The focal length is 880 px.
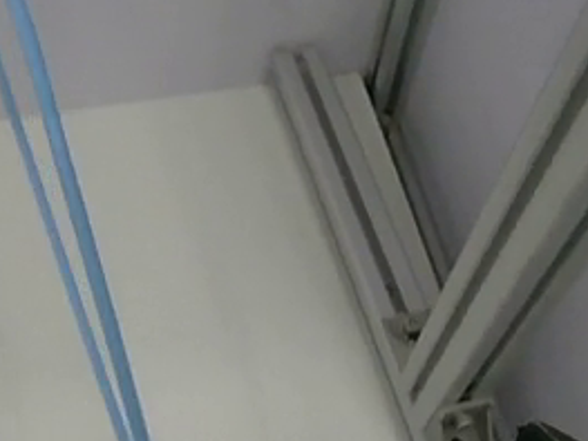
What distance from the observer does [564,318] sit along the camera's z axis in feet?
1.715

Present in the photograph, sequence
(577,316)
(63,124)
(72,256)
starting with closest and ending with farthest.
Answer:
1. (577,316)
2. (72,256)
3. (63,124)

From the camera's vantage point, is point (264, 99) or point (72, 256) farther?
point (264, 99)

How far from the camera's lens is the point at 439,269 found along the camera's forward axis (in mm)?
684

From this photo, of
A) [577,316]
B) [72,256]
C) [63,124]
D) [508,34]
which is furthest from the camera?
[63,124]

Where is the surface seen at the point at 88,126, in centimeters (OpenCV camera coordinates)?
(-16.4, -7.4, 70.5)

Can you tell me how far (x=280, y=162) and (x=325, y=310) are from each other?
0.135 metres

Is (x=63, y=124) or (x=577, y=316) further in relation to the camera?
(x=63, y=124)

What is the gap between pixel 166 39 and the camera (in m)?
0.678

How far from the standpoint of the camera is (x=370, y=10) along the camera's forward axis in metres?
0.712

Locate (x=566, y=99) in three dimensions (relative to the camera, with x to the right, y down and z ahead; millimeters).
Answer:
(99, -43, 327)

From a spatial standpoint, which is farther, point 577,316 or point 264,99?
point 264,99

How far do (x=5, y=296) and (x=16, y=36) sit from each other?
18.6 cm

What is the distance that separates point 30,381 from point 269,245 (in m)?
0.199

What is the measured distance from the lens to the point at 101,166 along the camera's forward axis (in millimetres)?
683

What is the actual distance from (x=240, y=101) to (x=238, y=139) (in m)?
0.039

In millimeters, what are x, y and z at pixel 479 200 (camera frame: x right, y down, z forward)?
(132, -13, 636)

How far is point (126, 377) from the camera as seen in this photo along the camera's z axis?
0.582 m

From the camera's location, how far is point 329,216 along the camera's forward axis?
0.650 m

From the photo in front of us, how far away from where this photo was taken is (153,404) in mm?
577

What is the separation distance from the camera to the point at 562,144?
0.333m

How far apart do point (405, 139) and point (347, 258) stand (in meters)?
0.167

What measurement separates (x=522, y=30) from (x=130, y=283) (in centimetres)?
31.1
